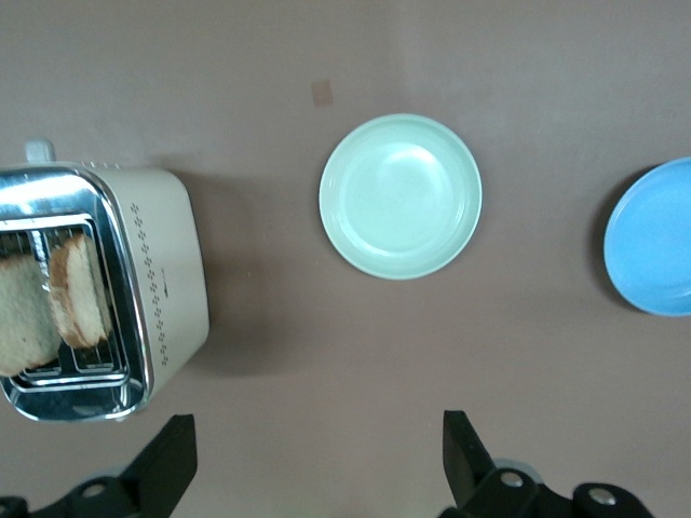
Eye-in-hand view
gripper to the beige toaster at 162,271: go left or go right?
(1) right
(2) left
(2)

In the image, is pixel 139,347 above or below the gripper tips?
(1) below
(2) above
(2)

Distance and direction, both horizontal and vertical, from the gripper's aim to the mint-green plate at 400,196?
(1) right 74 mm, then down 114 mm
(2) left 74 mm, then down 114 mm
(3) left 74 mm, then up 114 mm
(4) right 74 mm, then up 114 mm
(4)

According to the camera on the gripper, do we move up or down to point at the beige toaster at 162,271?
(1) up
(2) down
(1)

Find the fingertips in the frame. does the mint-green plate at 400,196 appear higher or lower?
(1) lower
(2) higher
(2)

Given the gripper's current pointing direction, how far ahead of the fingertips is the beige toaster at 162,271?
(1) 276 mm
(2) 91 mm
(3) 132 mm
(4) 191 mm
(1)

